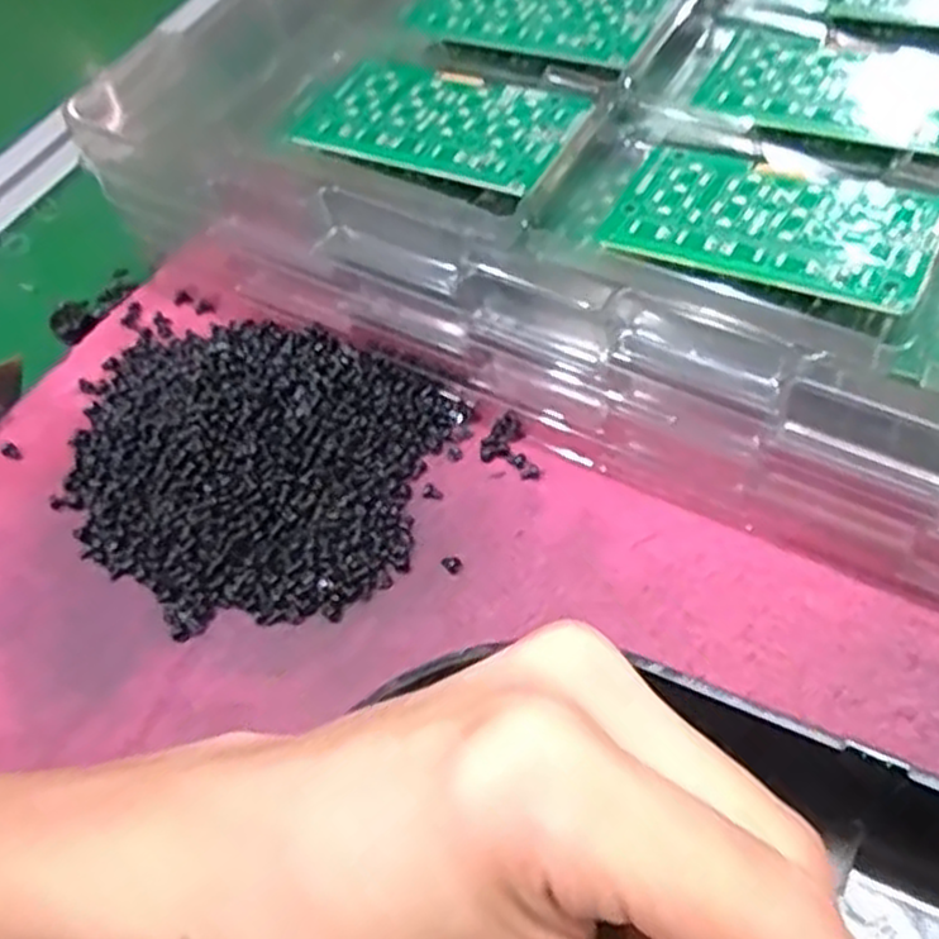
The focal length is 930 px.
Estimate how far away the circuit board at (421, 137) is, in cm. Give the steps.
Edges: (311, 105), (562, 147)
True size: about 8.5 cm
Size in pixels = sqrt((562 - 311)^2 + (147 - 105)^2) = 254 px
Depth = focal length * true size / size in pixels = 930 * 8.5 / 254 = 31.1 cm
